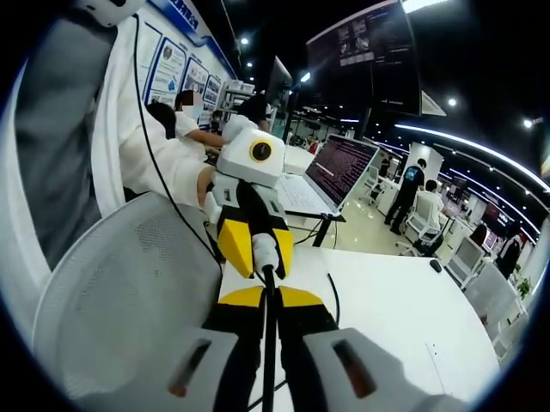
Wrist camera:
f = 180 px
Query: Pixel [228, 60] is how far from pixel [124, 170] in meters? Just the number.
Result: 3.765
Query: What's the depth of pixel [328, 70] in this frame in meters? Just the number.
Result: 0.538
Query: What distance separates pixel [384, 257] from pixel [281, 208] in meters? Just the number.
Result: 0.682
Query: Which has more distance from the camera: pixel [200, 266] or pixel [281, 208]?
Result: pixel [200, 266]
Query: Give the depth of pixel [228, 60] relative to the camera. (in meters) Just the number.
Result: 2.601
